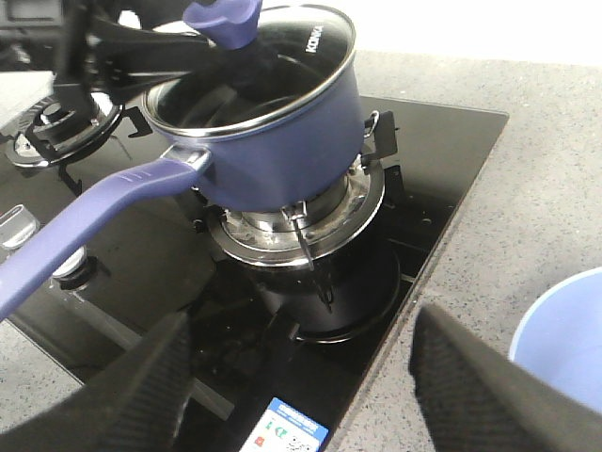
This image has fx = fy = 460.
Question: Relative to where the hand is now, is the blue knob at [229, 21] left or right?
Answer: left

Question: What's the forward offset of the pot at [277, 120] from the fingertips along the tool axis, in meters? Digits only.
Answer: 0.196

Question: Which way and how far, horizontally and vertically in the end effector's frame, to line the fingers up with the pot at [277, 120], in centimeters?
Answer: left by 1.5, then up by 2.6

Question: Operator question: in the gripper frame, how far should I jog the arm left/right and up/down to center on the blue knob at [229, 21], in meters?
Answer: left by 0.046, then up by 0.083

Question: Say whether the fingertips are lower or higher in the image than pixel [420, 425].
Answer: higher

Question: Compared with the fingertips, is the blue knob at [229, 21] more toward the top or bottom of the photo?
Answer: top

